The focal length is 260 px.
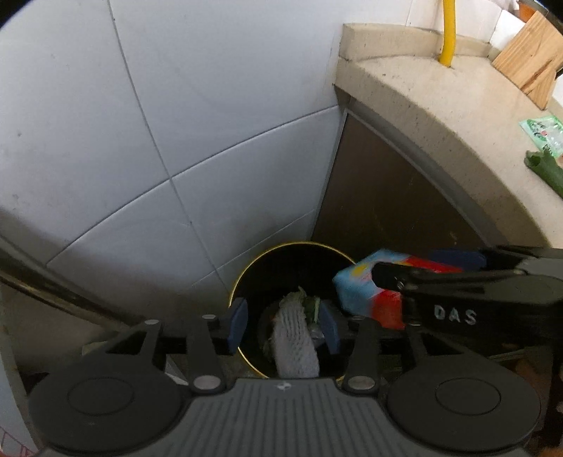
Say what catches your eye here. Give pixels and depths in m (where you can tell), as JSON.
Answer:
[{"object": "iced tea carton", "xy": [366, 288], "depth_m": 0.186}, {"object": "wooden knife block", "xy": [528, 59]}, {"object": "stone counter", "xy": [439, 98], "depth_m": 0.201}, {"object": "trash bin", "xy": [243, 277], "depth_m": 0.394}, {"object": "yellow pipe", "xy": [447, 31]}, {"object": "green leaf", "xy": [545, 173]}]

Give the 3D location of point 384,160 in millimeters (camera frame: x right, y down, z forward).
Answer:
(123, -104, 293)

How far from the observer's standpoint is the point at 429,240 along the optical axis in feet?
0.976

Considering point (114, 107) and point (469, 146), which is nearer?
point (114, 107)

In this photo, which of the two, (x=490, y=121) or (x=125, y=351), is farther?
(x=490, y=121)

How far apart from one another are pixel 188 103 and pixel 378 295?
0.208 metres

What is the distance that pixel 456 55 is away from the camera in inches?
11.98

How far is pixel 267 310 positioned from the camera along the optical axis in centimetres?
53.3

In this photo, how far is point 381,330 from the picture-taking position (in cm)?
9.4

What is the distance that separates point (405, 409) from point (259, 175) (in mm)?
305

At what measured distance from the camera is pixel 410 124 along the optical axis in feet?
0.686

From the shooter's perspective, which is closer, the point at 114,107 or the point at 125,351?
the point at 125,351

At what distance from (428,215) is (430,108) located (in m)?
0.132

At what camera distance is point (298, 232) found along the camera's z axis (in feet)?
1.769

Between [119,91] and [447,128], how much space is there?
25.9cm

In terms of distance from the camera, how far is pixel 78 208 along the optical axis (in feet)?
0.585

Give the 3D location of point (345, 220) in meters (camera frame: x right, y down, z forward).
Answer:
(0.109, -0.042, 0.453)

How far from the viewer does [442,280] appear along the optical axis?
0.115 meters
